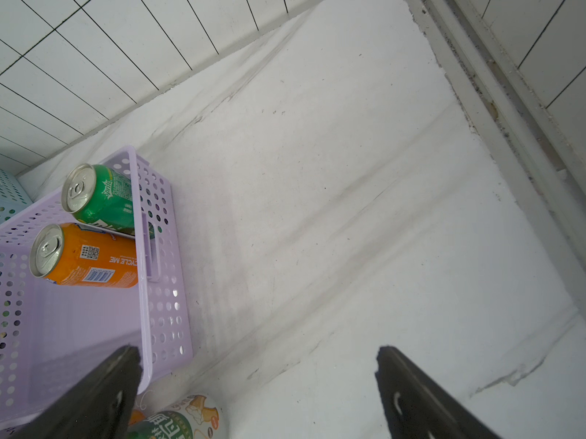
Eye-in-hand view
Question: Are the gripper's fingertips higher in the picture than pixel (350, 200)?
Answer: no

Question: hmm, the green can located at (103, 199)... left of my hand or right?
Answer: left

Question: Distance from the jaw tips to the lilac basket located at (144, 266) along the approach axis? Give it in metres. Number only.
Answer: 0.14

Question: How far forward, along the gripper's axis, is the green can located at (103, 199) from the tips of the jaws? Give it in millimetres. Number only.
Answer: 185

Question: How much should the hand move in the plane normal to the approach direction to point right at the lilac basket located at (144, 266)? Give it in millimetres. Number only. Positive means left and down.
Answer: (117, 63)

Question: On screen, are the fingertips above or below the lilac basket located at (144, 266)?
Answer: below

